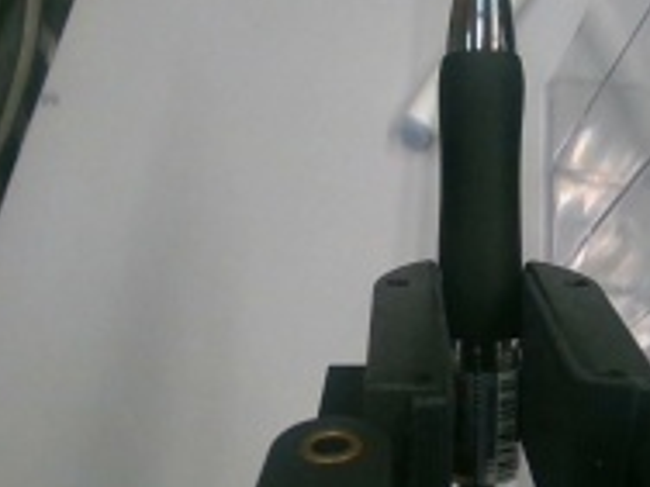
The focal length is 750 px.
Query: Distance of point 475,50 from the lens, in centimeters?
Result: I'd say 8.7 cm.
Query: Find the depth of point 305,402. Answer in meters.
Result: Looks like 0.209 m.
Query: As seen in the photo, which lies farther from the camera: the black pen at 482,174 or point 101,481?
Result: My answer is point 101,481.
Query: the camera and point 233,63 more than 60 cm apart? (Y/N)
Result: N.
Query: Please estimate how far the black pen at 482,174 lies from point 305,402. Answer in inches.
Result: That's roughly 5.4 in.
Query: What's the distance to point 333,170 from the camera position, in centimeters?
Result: Roughly 24.3 cm.
